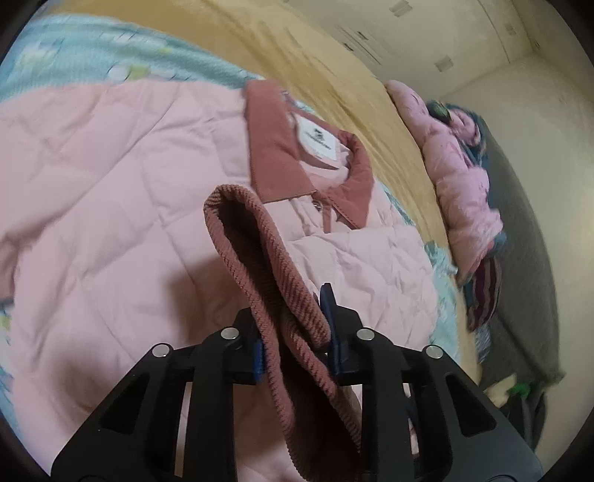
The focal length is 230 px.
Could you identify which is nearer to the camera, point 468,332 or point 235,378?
point 235,378

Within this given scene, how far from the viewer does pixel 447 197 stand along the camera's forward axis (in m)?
0.844

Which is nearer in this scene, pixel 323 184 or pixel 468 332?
pixel 323 184

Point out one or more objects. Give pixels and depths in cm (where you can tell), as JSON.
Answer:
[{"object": "light blue printed sheet", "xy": [93, 63]}, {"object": "pink quilted jacket", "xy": [111, 207], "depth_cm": 11.3}, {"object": "tan cover", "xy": [304, 63], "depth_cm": 46.8}, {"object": "dark pink collar", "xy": [274, 155], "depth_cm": 22.4}]

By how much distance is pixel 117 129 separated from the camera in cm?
12.2

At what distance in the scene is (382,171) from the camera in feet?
1.629

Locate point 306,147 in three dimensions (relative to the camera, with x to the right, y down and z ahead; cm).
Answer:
(1.3, -11.2, 27.4)

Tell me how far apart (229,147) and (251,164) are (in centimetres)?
2.8

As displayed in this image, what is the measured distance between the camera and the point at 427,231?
61.8 cm

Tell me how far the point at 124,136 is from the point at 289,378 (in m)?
0.192

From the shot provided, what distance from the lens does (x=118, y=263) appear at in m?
0.110

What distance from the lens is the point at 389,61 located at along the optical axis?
1737 millimetres

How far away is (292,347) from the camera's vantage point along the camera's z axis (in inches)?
3.17

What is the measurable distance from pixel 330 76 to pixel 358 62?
805 mm

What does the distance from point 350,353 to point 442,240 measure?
83.7 cm

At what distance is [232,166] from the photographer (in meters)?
0.197

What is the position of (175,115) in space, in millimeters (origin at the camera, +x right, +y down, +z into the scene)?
(-107, -107, 162)

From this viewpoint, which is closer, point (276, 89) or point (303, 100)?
point (276, 89)
